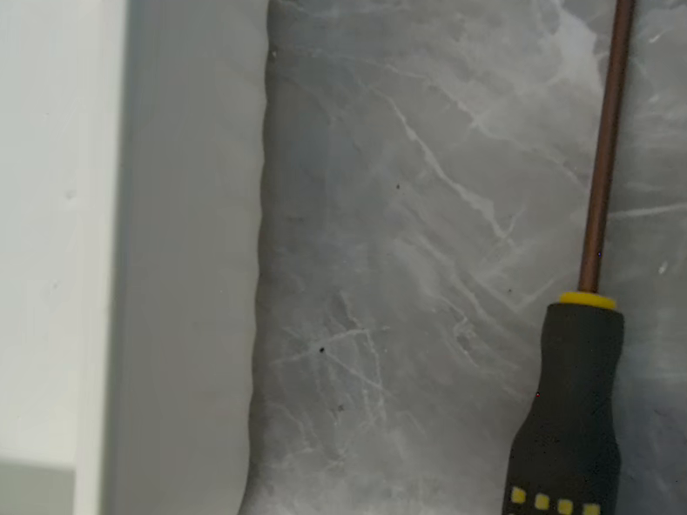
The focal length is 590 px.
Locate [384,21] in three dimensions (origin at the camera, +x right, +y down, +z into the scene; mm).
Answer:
(13, -61, 177)

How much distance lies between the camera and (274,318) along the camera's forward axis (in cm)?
17.8

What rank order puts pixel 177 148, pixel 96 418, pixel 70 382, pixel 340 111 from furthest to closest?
pixel 70 382, pixel 340 111, pixel 177 148, pixel 96 418

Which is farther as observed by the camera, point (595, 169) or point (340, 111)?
point (340, 111)

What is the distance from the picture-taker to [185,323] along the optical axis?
143mm

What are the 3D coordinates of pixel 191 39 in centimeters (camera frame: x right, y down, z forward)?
(-3.1, -4.4, 14.8)

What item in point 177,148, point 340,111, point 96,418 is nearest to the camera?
point 96,418

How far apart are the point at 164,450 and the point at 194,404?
13 millimetres

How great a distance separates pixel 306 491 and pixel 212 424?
1.32 inches

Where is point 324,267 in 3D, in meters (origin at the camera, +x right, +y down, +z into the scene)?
(-0.004, 0.003, 0.174)

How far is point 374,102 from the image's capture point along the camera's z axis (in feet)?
0.573

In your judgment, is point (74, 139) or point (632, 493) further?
point (74, 139)

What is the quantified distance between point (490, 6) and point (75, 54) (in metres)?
0.140

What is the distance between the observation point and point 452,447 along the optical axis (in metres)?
0.149

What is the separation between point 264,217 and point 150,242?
0.055m

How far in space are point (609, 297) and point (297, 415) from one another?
3.63 inches

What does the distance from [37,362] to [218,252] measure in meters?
0.099

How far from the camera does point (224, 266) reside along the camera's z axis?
0.521 feet

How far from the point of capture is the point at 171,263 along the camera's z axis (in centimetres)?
13.8

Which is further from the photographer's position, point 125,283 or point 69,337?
point 69,337

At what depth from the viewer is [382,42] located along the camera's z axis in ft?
0.579

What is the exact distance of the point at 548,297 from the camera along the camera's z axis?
0.144 meters

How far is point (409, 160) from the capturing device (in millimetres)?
167
